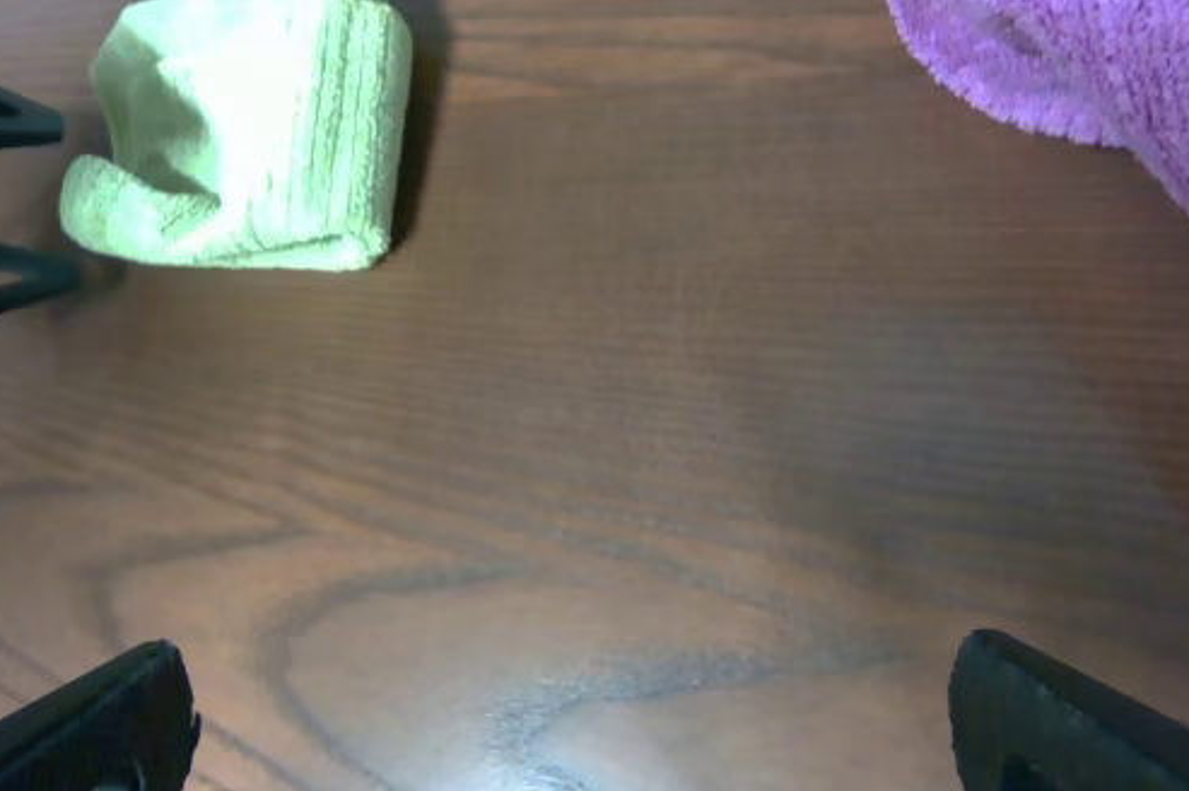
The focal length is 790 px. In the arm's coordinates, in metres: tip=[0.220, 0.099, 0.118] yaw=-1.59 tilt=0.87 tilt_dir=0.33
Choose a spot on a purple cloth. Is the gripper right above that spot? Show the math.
Purple cloth: pixel (1170, 68)
Going straight down, the gripper lands at: (737, 709)
Gap right in the picture ~ 0.106 m
Gap up in the picture ~ 0.119 m
Picture right, in the arm's axes = (cos(yaw), sin(yaw)) = (cos(-1.59), sin(-1.59)) = (-0.019, -1.000)
Picture up, in the arm's axes = (-sin(yaw), cos(yaw)) = (1.000, -0.019)
Move = gap right * picture right + gap up * picture up = 0.106 * (-0.019, -1.000) + 0.119 * (1.000, -0.019) = (0.117, -0.108) m
Goal = tip + move = (0.220, 0.099) + (0.117, -0.108) = (0.337, -0.009) m
Length of the move = sqrt(0.117**2 + (-0.108)**2) = 0.159 m
Lined up (within 0.02 m)? 0.159 >= 0.02, so no
